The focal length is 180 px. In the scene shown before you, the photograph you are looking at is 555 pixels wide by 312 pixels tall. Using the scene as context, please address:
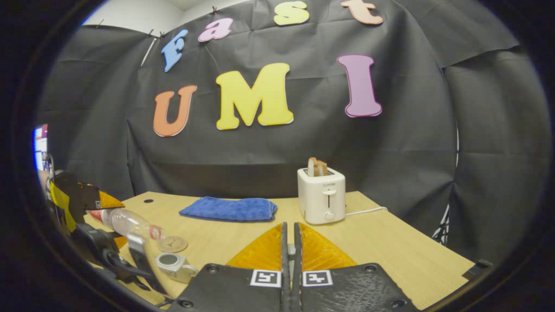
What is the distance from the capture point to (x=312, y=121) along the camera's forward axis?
70.0cm

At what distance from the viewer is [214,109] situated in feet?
2.69

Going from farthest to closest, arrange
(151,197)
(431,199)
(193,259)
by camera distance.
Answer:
(151,197), (431,199), (193,259)

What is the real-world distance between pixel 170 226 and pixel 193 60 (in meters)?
0.99

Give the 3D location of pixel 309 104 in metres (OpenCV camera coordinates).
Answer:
(0.130, -0.243, 0.698)

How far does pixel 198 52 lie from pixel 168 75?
0.27m

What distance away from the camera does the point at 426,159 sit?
57.1 cm

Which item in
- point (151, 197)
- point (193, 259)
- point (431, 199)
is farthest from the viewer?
point (151, 197)

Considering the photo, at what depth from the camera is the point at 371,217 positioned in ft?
1.63

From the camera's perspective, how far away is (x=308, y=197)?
50.3 cm

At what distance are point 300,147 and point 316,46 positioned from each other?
0.54 metres

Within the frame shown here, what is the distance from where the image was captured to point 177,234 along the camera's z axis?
449 millimetres

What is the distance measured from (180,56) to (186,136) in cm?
63.5

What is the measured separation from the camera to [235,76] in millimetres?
775

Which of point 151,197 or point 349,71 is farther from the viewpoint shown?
point 151,197

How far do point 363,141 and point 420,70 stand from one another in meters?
0.48

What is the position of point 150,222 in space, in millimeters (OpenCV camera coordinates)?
(-502, 286, 513)

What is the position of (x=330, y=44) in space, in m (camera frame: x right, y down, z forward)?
(0.232, -0.580, 0.642)

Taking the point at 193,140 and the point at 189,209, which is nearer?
the point at 189,209

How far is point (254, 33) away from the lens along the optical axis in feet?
2.43

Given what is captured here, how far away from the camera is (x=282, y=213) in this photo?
0.64 metres

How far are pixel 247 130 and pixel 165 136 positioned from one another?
1.741ft

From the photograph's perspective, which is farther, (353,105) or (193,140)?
(193,140)
